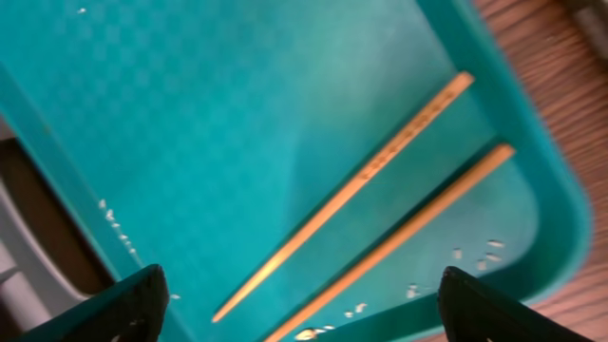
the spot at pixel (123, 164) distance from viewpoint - 9.3 in.
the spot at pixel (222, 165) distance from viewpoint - 8.2 in.
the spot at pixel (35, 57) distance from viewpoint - 9.4 in.
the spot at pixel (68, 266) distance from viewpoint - 9.9 in.
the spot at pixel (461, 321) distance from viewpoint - 3.2 in.
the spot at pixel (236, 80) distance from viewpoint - 7.5 in.
